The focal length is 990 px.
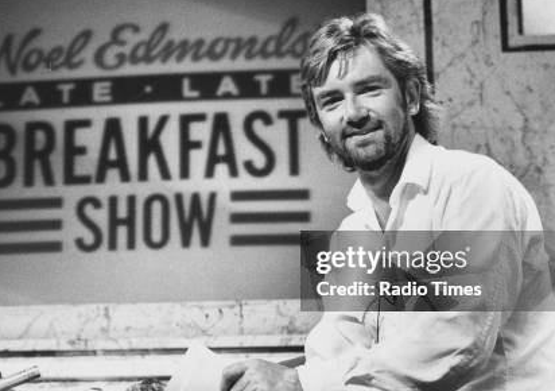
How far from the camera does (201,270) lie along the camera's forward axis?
312 centimetres

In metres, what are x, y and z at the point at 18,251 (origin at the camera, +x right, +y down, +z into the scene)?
(-0.84, 0.18, 3.16)

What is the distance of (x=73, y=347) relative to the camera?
9.88 feet

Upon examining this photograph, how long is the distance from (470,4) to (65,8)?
132cm

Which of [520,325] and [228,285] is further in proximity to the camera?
[228,285]

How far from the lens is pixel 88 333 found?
3.08 m

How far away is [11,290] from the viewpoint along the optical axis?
3.14m

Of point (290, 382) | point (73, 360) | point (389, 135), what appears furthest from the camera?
point (73, 360)

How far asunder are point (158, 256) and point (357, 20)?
1.48 metres

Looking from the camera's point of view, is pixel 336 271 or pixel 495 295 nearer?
pixel 495 295

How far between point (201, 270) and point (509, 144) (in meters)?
1.03

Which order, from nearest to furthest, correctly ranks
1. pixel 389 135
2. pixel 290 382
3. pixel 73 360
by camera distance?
pixel 290 382 < pixel 389 135 < pixel 73 360

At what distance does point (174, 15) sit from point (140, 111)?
337mm

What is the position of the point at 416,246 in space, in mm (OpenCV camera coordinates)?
(236, 86, 1694)

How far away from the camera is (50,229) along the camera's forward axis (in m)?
3.16

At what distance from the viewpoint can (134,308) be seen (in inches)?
122

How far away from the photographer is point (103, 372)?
2.98 meters

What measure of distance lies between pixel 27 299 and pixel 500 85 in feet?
5.36

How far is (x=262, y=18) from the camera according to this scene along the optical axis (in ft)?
10.5

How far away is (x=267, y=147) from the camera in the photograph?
316 cm

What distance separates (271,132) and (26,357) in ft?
3.41

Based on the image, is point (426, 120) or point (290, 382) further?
point (426, 120)

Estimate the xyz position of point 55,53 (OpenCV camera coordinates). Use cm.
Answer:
(-74, -47, 324)
